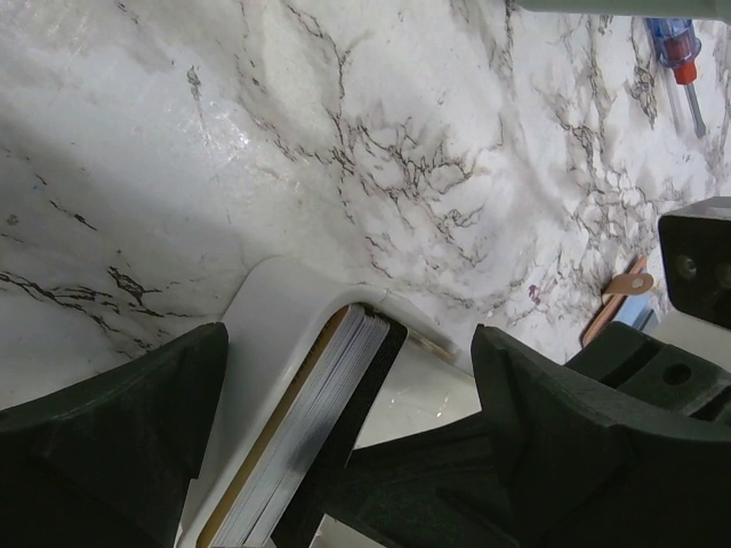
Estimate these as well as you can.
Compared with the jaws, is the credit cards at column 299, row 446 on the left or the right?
Left, judging by the image.
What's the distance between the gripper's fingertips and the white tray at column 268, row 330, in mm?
Estimated at 26 mm.
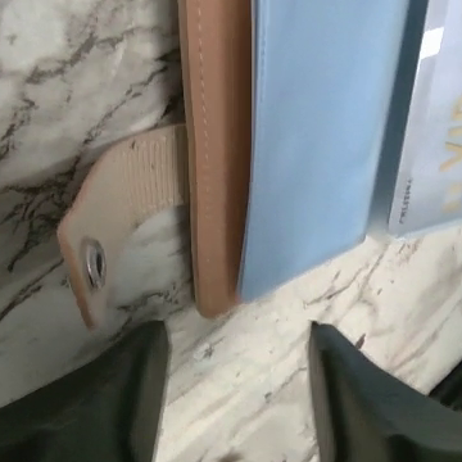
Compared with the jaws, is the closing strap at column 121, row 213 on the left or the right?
Left, judging by the image.
